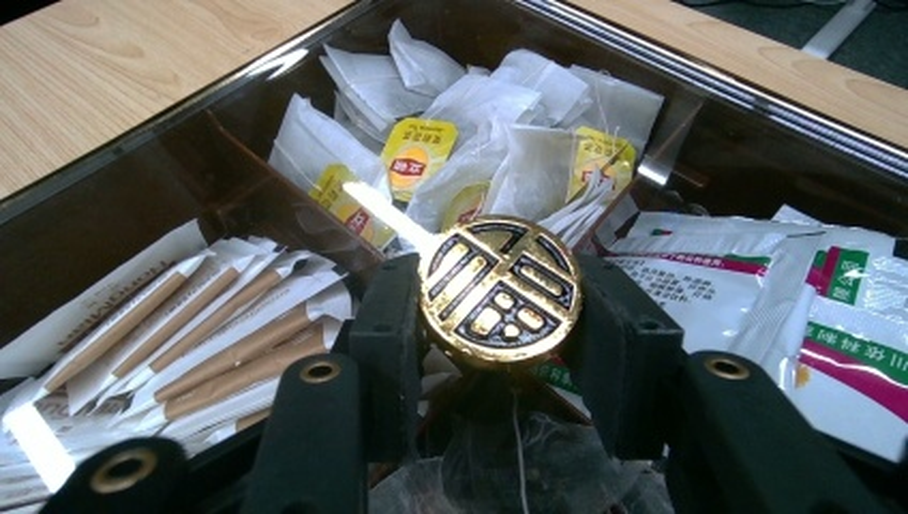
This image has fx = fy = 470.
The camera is 16 cm above the table.
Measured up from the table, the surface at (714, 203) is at 2 cm.
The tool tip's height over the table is 6 cm.
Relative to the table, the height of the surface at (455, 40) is 4 cm.
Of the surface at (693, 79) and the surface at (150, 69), the surface at (693, 79) is higher.
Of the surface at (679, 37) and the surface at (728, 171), the surface at (679, 37) is lower.
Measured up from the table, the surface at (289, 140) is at 4 cm.
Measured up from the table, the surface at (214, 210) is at 3 cm.
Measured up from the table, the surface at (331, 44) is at 6 cm.
